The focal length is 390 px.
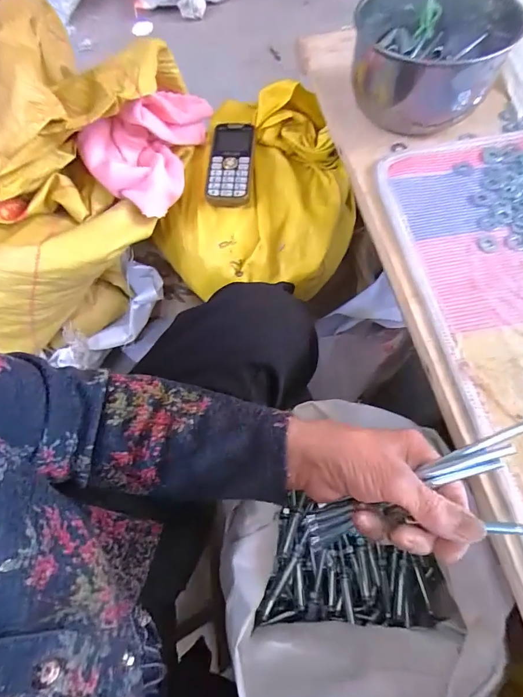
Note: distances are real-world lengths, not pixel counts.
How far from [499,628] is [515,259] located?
322mm

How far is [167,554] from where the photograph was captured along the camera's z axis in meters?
0.41

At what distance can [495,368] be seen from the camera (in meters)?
0.33

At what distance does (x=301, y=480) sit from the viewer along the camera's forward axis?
28.9cm

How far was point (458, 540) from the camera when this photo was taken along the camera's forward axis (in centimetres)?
25.5

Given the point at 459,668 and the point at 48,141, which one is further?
the point at 48,141

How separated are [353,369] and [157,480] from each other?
0.43 meters

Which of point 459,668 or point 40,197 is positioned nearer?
point 459,668

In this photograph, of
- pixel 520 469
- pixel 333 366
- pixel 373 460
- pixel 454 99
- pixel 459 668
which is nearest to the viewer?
pixel 373 460

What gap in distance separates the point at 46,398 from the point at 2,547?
0.11 m

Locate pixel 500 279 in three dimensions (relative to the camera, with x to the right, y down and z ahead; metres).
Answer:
(0.221, -0.065, 0.368)

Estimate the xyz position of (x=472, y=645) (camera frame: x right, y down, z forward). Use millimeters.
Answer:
(174, 245, 340)

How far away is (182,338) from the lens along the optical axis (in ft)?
1.23

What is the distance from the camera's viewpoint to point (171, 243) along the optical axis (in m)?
0.53

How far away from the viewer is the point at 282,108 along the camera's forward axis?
519mm

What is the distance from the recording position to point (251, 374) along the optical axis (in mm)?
378

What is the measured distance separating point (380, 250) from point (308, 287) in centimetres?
13.7

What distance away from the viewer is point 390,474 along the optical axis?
0.26 metres

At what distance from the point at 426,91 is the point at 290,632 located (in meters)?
0.56

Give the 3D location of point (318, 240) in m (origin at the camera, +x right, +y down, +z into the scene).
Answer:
(0.072, -0.142, 0.504)

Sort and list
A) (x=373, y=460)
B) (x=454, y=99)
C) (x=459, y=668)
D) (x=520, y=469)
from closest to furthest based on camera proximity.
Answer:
(x=373, y=460) < (x=520, y=469) < (x=459, y=668) < (x=454, y=99)

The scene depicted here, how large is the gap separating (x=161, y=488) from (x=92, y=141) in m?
0.42

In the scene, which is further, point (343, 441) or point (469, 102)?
point (469, 102)
